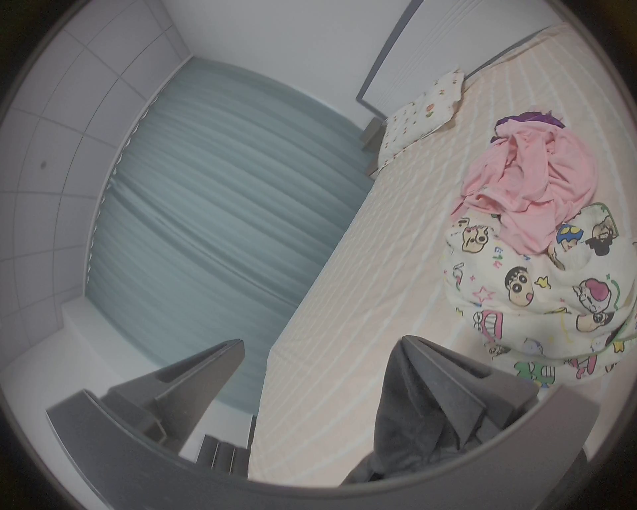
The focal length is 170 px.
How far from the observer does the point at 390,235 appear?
558 mm

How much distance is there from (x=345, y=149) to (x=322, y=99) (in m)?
0.526

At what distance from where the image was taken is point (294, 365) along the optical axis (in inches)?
25.79

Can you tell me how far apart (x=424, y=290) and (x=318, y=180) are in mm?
1320

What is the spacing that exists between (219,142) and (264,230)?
0.913 meters

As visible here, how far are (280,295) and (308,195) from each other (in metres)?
0.895

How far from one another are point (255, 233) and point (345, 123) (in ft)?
4.288

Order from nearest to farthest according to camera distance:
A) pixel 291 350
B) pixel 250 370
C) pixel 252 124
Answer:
1. pixel 291 350
2. pixel 252 124
3. pixel 250 370

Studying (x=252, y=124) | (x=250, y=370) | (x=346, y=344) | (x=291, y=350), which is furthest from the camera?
(x=250, y=370)

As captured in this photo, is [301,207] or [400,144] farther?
[301,207]

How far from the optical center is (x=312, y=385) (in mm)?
454

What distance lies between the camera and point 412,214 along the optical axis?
489mm

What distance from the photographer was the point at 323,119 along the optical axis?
1336mm

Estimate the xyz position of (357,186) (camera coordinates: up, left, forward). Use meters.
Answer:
(0.624, -0.354, 1.466)

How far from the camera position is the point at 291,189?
1376 millimetres

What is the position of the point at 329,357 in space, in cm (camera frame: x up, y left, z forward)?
(-30.8, -3.6, 47.6)

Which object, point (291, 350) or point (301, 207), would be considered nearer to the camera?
point (291, 350)

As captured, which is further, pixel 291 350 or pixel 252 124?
pixel 252 124

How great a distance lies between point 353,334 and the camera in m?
0.440

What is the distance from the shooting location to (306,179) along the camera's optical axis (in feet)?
4.543

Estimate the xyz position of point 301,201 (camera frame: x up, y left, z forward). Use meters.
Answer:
(0.453, 0.135, 1.403)

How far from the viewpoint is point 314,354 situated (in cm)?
56.7

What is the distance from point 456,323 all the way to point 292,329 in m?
0.920
